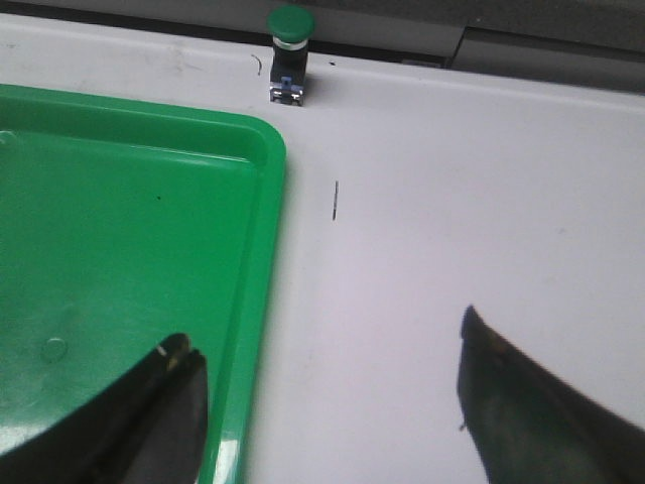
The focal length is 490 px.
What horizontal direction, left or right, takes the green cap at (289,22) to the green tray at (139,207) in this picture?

Left

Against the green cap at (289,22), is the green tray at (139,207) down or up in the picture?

Down

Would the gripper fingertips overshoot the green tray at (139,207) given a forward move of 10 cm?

No

